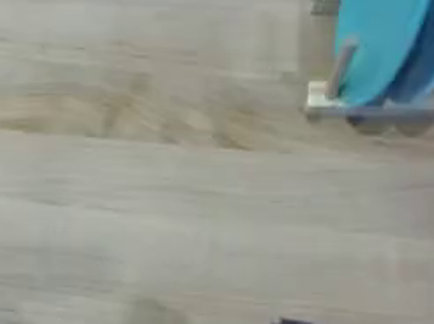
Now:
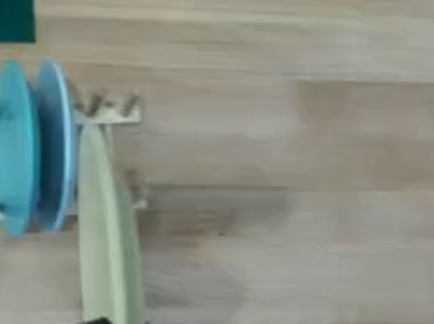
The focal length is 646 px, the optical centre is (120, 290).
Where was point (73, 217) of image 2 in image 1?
[427, 118]
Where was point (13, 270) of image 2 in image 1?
[338, 177]
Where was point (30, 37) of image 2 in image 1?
out of view
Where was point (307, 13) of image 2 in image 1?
out of view
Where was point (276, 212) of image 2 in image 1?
out of view
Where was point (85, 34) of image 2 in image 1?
out of view
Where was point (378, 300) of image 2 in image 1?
out of view
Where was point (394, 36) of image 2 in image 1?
out of view
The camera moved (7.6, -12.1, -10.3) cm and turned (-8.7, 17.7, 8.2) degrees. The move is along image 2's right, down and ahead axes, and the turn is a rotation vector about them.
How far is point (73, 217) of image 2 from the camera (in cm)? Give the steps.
Same point in image 1: (427, 118)
Lens distortion: small
Corrected for the turn = (427, 118) rotated by (8.7, -17.7, -8.2) degrees = (185, 0)
Shift in y = 0 − 217 = -217 px
Pixels from centre = 0 − 290 = -290 px
Depth = (focal length × move down − pixels from centre × move ahead) ÷ shift = (646 × (-12.1) − (-290) × (-10.3)) ÷ (-217) = (-7816.6 − 2987) ÷ (-217) = -10803.6 ÷ (-217) = 49.8 cm
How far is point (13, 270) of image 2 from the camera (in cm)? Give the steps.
Same point in image 1: (338, 177)
Lens distortion: small
Corrected for the turn = (338, 177) rotated by (8.7, -17.7, -8.2) degrees = (111, 64)
Shift in y = 64 − 270 = -206 px
Pixels from centre = 64 − 290 = -226 px
Depth = (focal length × move down − pixels from centre × move ahead) ÷ shift = (646 × (-12.1) − (-226) × (-10.3)) ÷ (-206) = (-7816.6 − 2327.8) ÷ (-206) = -10144.4 ÷ (-206) = 49.2 cm
